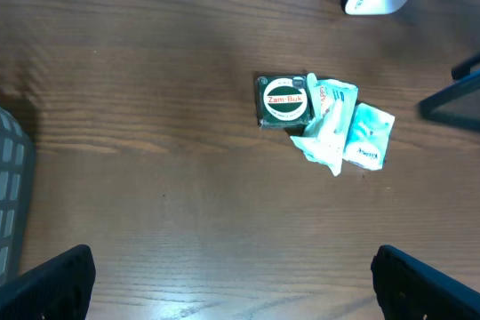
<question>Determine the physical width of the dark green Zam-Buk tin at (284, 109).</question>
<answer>63mm</answer>
